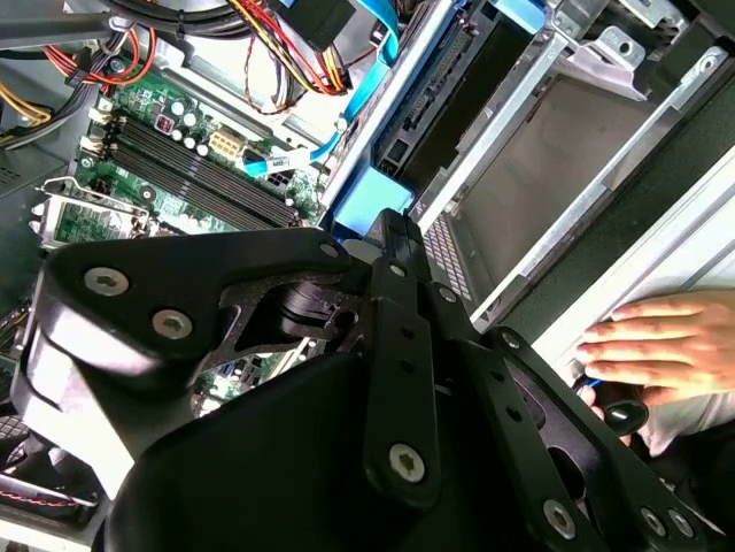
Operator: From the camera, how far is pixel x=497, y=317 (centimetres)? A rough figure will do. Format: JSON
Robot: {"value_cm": 19}
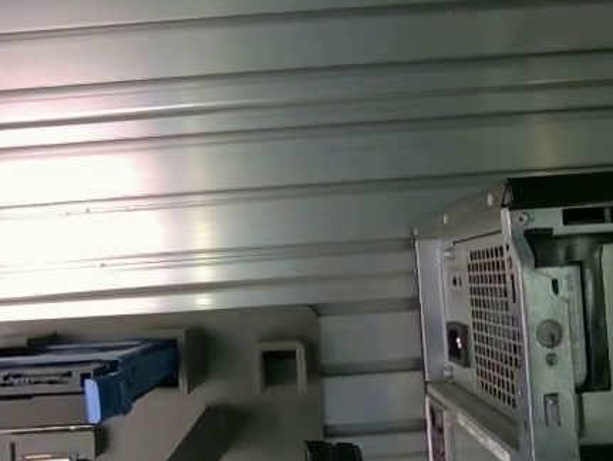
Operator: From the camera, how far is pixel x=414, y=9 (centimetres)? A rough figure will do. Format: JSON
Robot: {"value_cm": 39}
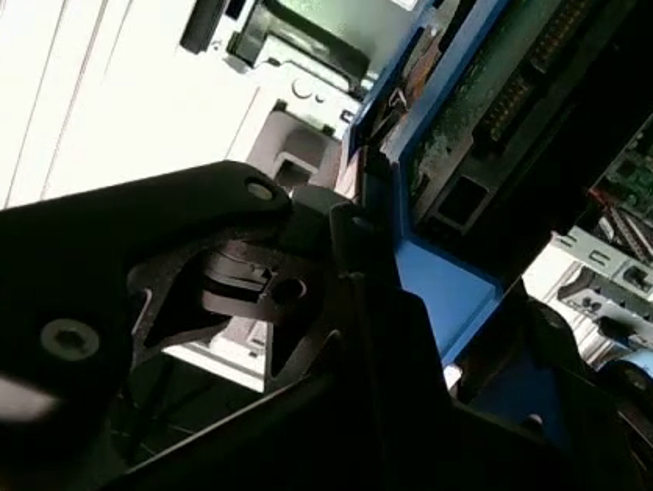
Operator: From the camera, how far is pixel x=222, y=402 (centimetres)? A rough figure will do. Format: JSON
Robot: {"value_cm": 173}
